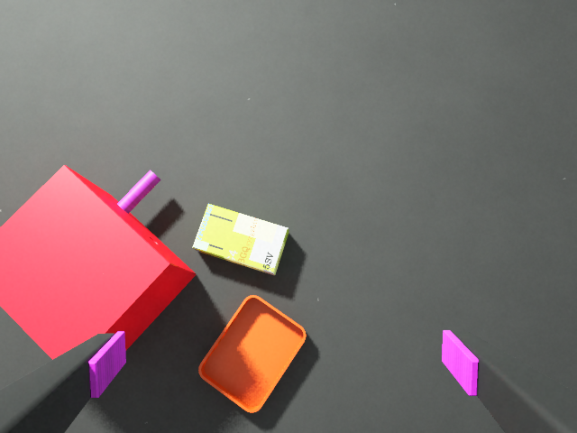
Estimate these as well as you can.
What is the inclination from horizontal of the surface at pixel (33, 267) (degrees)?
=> 0°
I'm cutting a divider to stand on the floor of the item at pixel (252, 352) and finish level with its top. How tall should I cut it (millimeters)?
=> 11mm
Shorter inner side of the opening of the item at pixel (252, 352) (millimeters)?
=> 45mm
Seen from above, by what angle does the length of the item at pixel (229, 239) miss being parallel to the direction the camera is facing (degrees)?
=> 68°
